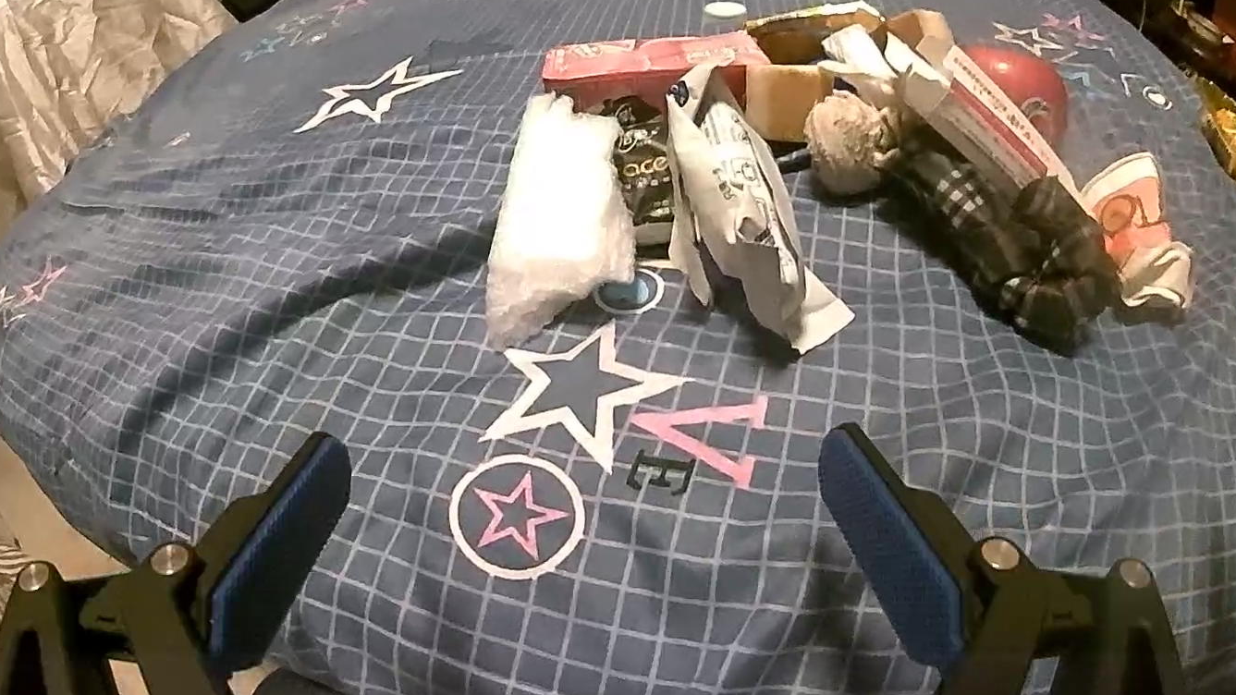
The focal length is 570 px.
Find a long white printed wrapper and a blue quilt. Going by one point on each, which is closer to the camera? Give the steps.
Long white printed wrapper: at (731, 206), depth ≈ 18.7 cm
Blue quilt: at (588, 573), depth ≈ 14.8 cm
Comparison: 14.8 < 18.7
Closer: blue quilt
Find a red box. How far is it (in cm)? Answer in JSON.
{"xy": [593, 72], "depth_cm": 30.4}
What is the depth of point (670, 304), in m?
0.22
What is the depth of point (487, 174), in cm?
31.1
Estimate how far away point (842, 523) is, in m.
0.10
